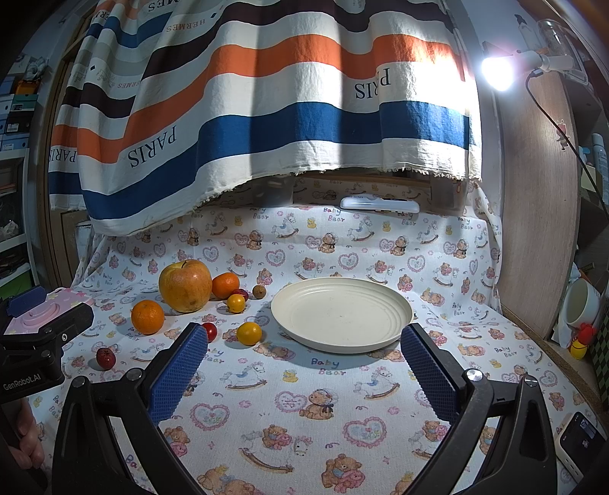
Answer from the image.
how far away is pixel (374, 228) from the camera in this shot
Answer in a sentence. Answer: Seen from the camera, pixel (374, 228) lies at a depth of 15.4 inches.
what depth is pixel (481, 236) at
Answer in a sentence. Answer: The distance from the camera to pixel (481, 236) is 14.6 inches.
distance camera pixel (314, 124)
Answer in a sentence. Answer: In camera coordinates, pixel (314, 124) has a depth of 12.1 inches.
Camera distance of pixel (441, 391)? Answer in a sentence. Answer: In this image, the depth of pixel (441, 391) is roughly 2.4 inches.
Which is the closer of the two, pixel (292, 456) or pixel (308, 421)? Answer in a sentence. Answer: In the comparison between pixel (292, 456) and pixel (308, 421), the closer to the camera is pixel (292, 456).
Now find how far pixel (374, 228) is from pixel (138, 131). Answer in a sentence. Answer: The distance separating pixel (138, 131) and pixel (374, 228) is roughly 19.2 inches.
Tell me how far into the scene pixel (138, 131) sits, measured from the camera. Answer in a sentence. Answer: Pixel (138, 131) appears at a camera distance of 12.5 inches.
